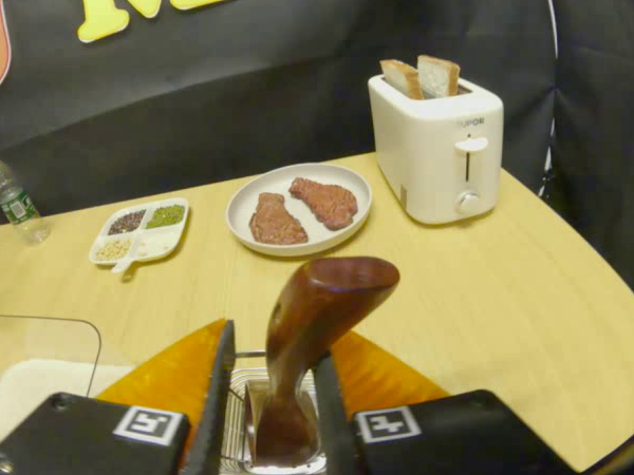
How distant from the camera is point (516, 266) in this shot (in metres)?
0.336

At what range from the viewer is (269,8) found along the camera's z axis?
49.7 centimetres

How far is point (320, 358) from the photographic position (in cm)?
11.6

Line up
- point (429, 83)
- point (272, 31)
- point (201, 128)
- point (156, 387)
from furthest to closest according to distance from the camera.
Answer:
point (201, 128), point (272, 31), point (429, 83), point (156, 387)

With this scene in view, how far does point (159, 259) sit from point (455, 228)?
0.395 meters

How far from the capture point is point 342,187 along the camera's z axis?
1.623 ft

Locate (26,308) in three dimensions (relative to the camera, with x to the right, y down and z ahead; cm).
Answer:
(-42.0, 14.5, 36.2)

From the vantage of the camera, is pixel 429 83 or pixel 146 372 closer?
pixel 146 372

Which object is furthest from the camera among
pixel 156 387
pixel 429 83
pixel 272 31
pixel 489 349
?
pixel 272 31

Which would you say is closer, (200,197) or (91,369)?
(91,369)

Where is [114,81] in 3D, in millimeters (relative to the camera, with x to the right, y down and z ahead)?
(-393, -339, 516)

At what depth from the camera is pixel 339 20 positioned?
0.530 metres

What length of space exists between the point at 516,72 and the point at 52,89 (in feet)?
3.563

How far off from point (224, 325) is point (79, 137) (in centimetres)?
67.5

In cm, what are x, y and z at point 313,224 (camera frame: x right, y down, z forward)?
(-0.5, -1.9, 45.1)

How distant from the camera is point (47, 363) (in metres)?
0.280

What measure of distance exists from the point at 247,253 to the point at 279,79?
1.303 feet

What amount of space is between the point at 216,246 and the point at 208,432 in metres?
0.392

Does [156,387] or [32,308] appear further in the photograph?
[32,308]

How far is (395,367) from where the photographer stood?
0.109 meters

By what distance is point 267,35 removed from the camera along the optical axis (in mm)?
528

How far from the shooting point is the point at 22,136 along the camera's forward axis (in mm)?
521

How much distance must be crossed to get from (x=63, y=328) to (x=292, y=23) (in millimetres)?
687
